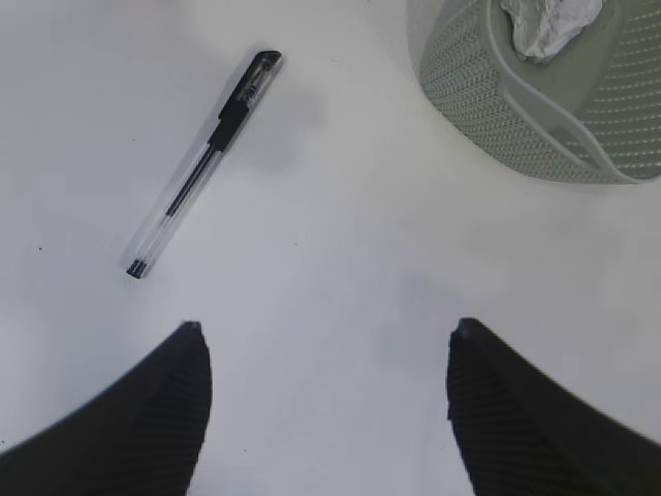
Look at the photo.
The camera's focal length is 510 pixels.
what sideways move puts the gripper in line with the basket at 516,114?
Roughly 4.1 in to the right.
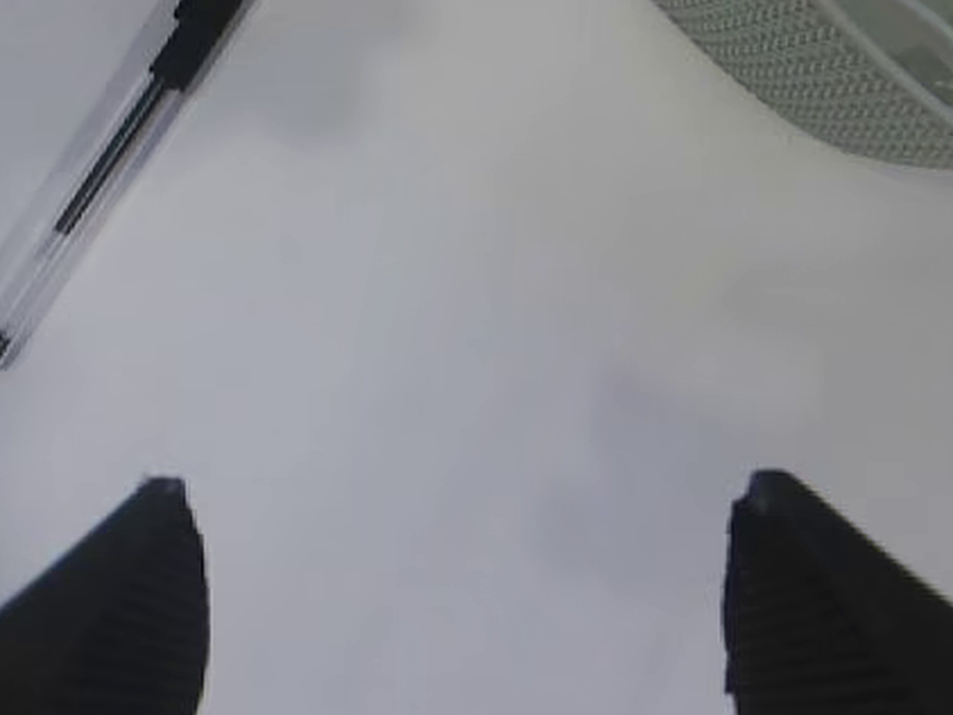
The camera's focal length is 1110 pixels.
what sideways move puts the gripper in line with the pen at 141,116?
Roughly 3.1 in to the left.
